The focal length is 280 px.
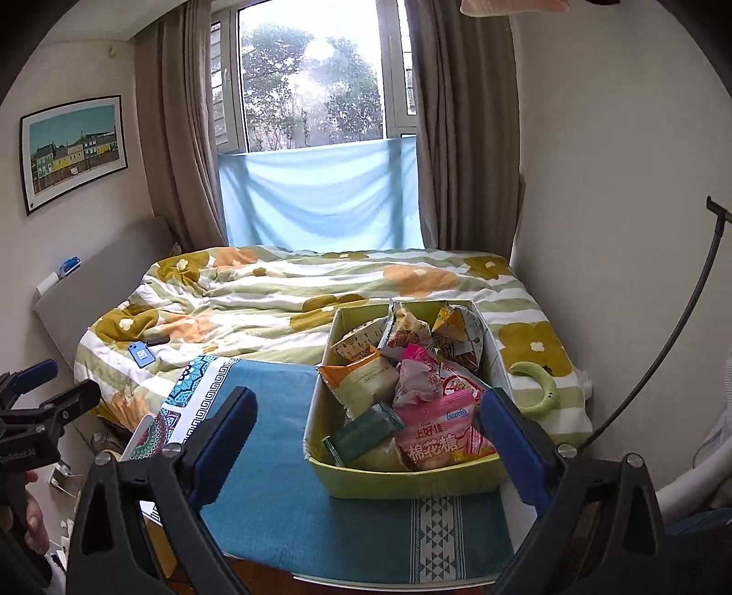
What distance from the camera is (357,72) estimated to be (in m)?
1.089

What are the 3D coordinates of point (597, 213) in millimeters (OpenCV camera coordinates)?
(735, -311, 620)

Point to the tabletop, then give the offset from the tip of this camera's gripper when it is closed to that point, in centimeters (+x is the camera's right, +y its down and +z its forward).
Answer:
(284, 504), offset (-11.1, 22.3, 17.3)

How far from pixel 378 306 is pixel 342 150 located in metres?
1.220

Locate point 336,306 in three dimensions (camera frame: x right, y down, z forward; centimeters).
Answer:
(-9.8, -1.6, 96.0)

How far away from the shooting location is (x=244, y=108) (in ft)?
3.873

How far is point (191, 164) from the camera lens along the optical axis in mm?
1140

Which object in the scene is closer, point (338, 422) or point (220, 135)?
point (338, 422)

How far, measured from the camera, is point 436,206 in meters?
1.295

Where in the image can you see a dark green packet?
(364, 433)

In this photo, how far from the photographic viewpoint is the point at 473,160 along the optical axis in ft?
3.867

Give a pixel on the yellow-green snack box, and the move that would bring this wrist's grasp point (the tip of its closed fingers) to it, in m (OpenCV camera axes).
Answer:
(412, 478), offset (0.045, 0.128, 0.109)

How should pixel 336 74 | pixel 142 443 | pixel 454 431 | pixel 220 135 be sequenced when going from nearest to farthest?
pixel 454 431 → pixel 142 443 → pixel 336 74 → pixel 220 135

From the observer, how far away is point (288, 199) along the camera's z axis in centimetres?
147.8

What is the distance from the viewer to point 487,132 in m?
1.067

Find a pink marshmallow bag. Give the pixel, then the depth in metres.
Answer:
[442, 437], 0.268 metres

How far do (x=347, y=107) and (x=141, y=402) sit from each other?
1.624 m

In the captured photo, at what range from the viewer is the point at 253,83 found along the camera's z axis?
43.06 inches

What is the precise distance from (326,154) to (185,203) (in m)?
0.856

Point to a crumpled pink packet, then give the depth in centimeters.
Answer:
(419,373), 29.4 centimeters

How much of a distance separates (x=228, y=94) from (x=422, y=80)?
107.7cm
